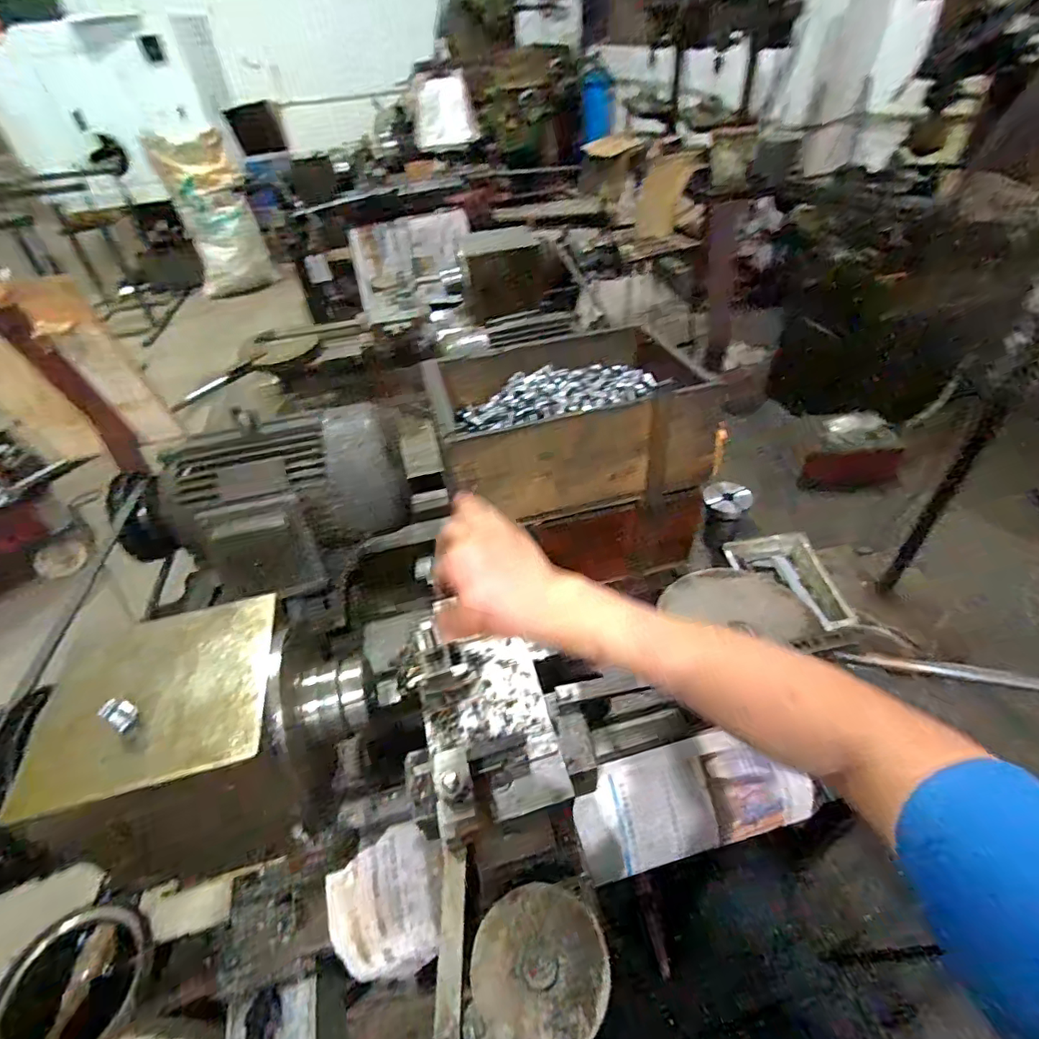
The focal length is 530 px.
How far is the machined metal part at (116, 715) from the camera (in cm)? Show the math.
Edge pixels: (106, 702), (136, 730)
True size ≈ 3.0 cm
Apparent size = sqrt((136 - 106)^2 + (730 - 702)^2) = 41 px
Distance = focal length * true size / apparent size = 530 * 3.0 / 41 = 38.8 cm
